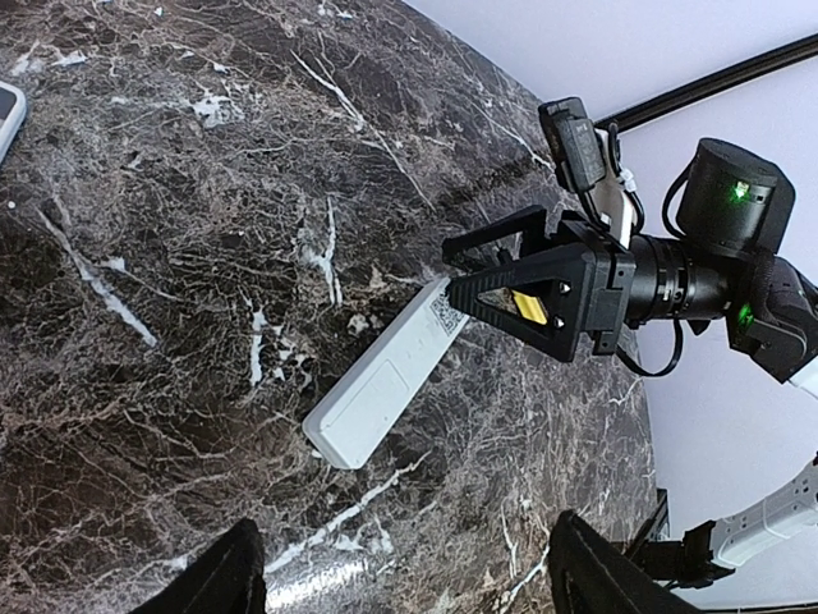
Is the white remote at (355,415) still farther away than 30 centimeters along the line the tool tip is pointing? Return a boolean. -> false
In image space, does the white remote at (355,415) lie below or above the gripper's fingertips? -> above
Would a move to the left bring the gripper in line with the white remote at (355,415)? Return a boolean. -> true
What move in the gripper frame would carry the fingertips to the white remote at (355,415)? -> left 2.5 centimeters, down 5.5 centimeters, forward 12.0 centimeters
